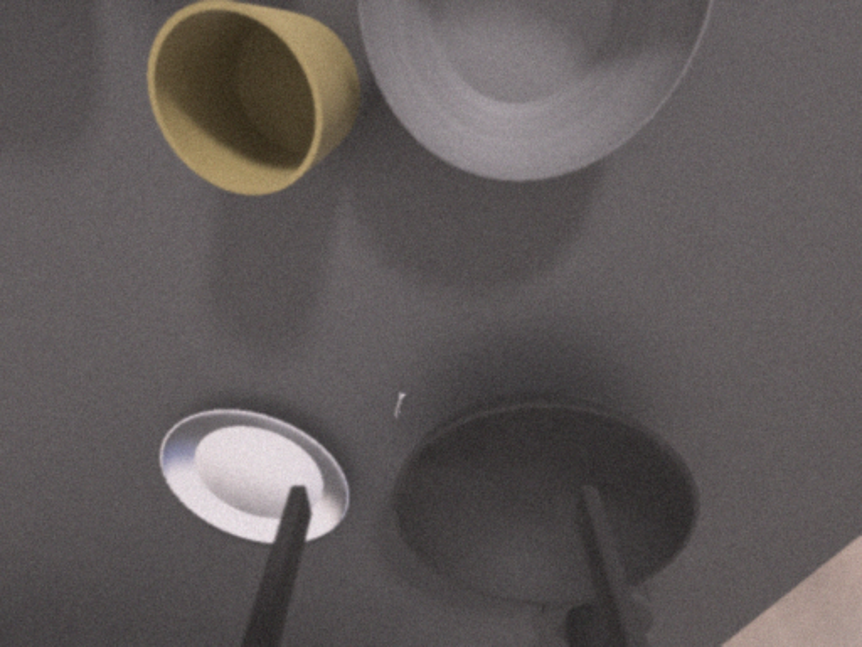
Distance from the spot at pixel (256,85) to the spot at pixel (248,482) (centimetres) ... 28.7
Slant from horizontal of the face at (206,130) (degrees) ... 89
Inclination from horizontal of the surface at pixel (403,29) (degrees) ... 53
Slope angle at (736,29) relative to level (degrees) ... 0
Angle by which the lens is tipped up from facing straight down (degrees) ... 31
